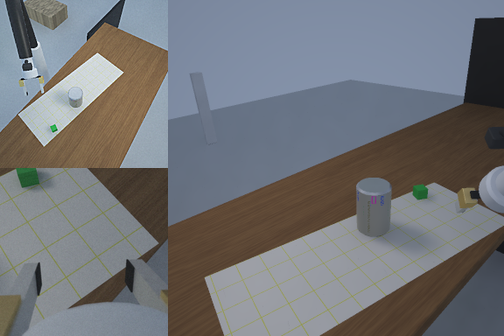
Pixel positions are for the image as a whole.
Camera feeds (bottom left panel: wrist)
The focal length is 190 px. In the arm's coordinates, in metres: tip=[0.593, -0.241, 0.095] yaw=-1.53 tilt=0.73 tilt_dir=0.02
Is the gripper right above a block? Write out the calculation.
Block: at (27, 176)
Going straight down, the gripper lands at: (79, 290)
Gap right in the picture ≈ -0.065 m
Gap up in the picture ≈ 0.162 m
Picture right, in the arm's axes = (cos(yaw), sin(yaw)) = (cos(-1.53), sin(-1.53)) = (0.041, -0.999)
Picture up, in the arm's axes = (-sin(yaw), cos(yaw)) = (0.999, 0.041)
Move = gap right × picture right + gap up × picture up = -0.065 × (0.041, -0.999) + 0.162 × (0.999, 0.041) = (0.159, 0.072) m
Goal = tip + move = (0.593, -0.241) + (0.159, 0.072) = (0.752, -0.169) m
Distance to move = √(0.159² + 0.072²) = 0.175 m
Lined up (within 0.02 m)? 0.175 ≥ 0.02, so no
